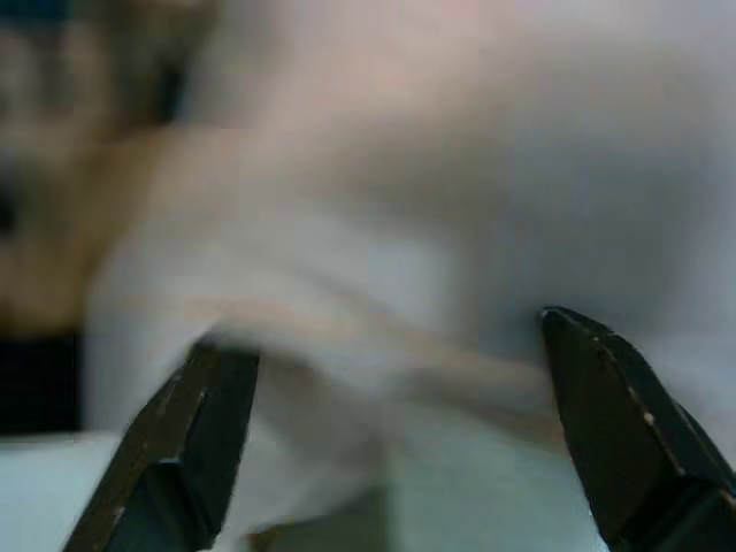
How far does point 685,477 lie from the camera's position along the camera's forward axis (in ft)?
0.21

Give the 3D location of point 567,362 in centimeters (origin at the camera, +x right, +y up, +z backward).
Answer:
(4.0, -1.8, -9.5)

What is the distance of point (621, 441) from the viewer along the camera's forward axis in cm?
7.7

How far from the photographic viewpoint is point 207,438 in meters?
0.08

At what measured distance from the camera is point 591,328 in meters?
0.09

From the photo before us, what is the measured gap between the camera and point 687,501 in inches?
2.60

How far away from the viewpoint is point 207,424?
0.251 feet

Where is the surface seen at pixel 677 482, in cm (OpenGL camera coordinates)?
(4.3, -2.9, -6.5)

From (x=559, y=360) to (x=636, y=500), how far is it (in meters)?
0.03

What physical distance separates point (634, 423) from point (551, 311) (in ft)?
0.10

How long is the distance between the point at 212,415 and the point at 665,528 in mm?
73

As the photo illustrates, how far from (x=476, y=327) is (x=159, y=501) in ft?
0.23

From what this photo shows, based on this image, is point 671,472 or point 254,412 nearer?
point 671,472

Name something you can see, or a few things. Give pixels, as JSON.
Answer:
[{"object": "blurred pink cloth", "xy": [380, 231]}]

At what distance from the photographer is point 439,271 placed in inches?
4.18

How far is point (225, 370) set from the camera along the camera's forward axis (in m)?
0.09

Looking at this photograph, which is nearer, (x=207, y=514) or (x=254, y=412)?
(x=207, y=514)
